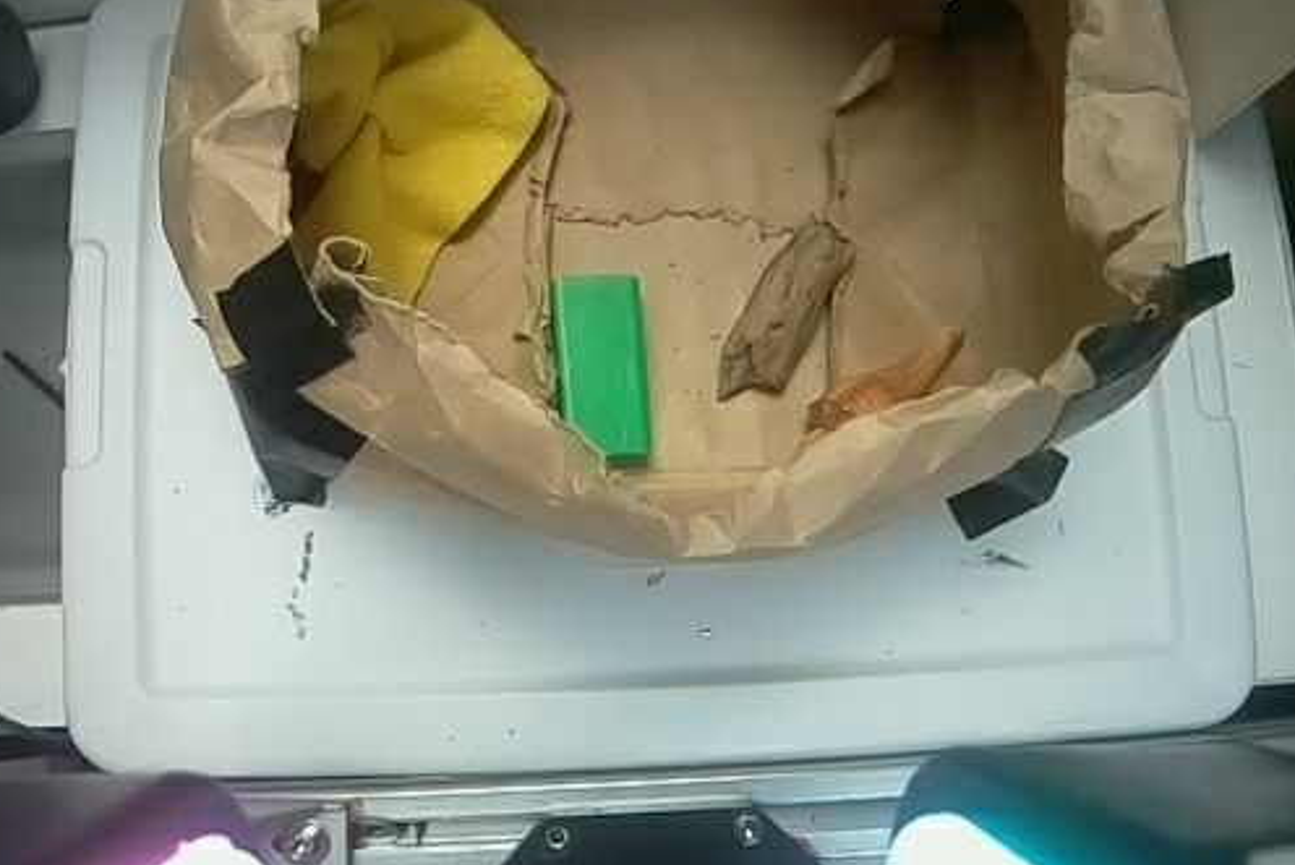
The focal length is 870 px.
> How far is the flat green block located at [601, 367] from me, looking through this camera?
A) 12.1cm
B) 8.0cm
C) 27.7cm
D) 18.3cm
C) 27.7cm
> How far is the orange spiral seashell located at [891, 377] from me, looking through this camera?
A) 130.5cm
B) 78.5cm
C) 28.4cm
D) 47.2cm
C) 28.4cm
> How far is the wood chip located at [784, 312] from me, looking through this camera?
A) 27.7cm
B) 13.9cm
A) 27.7cm
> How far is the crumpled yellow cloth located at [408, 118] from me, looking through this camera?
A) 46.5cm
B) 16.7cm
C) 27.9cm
C) 27.9cm
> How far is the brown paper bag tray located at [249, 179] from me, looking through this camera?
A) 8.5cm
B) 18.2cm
B) 18.2cm
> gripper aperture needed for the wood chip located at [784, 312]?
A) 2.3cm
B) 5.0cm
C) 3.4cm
A) 2.3cm
